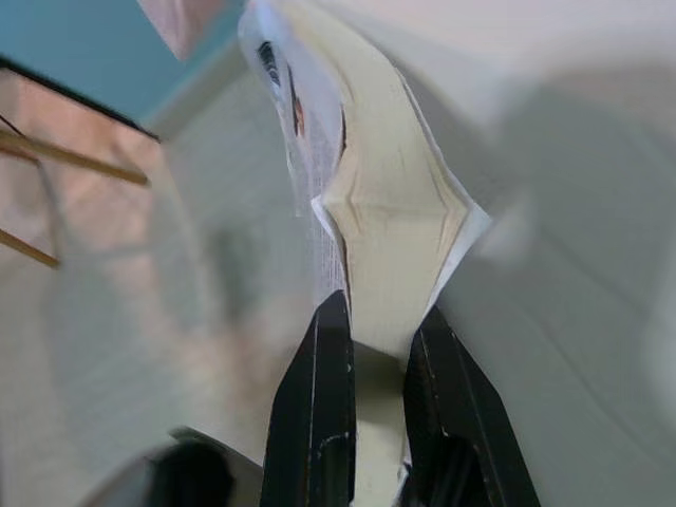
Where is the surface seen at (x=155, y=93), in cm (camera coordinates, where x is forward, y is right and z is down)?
(83.0, -34.8, -29.9)

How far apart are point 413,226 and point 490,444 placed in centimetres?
3.7

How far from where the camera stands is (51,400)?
0.928m

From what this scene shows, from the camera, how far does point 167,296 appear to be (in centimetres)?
84.3

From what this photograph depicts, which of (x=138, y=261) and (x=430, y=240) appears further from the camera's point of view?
(x=138, y=261)

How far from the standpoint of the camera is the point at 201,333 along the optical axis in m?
0.798

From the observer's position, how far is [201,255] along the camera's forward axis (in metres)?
0.823

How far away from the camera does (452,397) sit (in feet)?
0.232

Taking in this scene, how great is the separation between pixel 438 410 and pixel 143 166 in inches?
39.18

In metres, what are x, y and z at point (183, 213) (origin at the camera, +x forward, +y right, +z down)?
(0.858, -0.304, -0.068)

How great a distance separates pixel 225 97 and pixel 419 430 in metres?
0.881

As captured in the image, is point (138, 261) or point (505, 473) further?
point (138, 261)

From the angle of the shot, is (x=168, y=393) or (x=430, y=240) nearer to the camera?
(x=430, y=240)

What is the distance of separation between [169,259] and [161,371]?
0.709ft

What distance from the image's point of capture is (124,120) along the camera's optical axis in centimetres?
86.0

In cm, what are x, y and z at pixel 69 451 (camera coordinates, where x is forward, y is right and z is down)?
(86.7, -53.8, 41.2)

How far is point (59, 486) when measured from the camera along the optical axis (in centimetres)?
85.5

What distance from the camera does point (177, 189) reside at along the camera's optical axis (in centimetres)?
87.5

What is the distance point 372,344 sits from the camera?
80 mm

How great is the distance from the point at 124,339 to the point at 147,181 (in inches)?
13.19

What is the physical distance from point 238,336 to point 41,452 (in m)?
0.534
